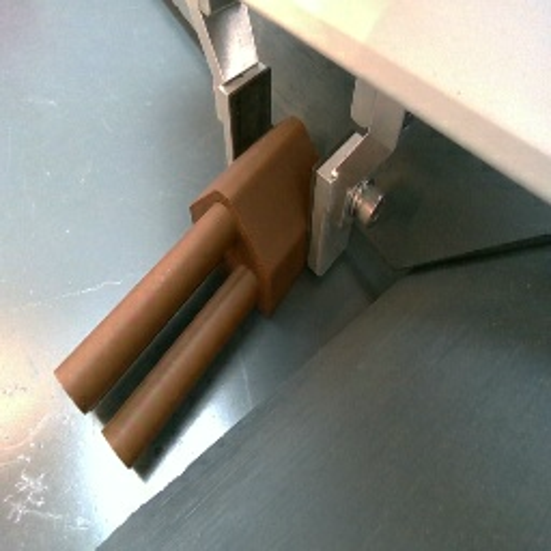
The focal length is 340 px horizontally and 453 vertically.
[INFO] the surface at column 476, row 326–the surface at column 69, row 259 distance: 150 mm.
[INFO] depth to the surface at column 252, row 123: 142 mm.
[INFO] the surface at column 69, row 259 depth (from camera): 141 mm.
